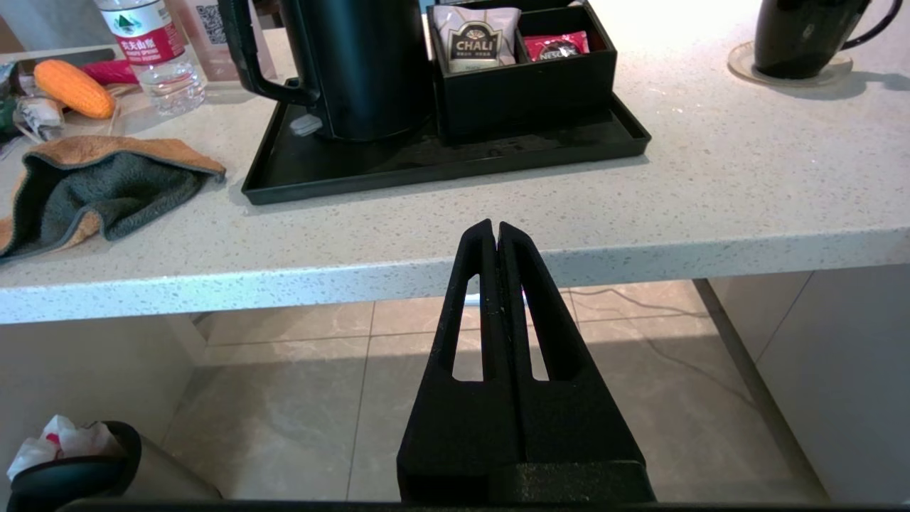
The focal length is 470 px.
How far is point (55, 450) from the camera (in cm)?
92.6
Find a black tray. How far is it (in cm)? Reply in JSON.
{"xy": [304, 168], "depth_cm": 44.6}
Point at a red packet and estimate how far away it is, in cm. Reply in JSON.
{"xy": [548, 47], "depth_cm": 48.1}
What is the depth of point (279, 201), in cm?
41.2
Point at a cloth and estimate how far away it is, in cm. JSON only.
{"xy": [102, 183], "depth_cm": 41.5}
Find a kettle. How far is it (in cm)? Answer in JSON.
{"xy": [358, 45], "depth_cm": 41.3}
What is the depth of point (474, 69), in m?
0.462
